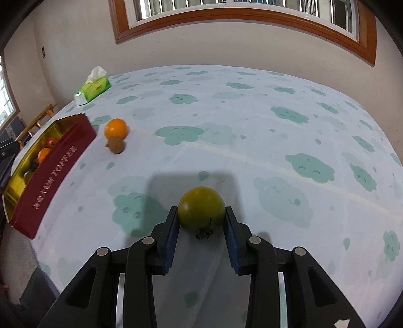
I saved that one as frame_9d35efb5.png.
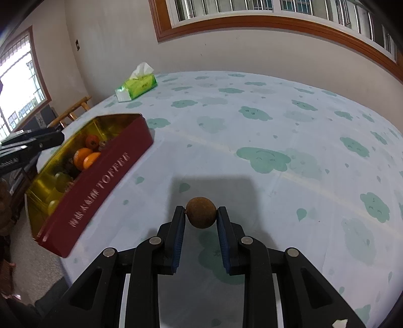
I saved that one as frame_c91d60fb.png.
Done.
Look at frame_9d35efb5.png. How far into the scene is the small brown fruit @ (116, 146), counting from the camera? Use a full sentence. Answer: The small brown fruit @ (116, 146) has a depth from the camera of 182 millimetres.
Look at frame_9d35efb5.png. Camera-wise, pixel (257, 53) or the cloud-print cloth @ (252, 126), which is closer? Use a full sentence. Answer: Comparing how far pixel (257, 53) and the cloud-print cloth @ (252, 126) are from the camera, the nearer is the cloud-print cloth @ (252, 126).
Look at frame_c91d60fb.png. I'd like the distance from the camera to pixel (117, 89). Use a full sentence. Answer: Measured from the camera, pixel (117, 89) is 433 millimetres away.
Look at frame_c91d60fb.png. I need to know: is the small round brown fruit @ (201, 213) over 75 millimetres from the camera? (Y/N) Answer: Y.
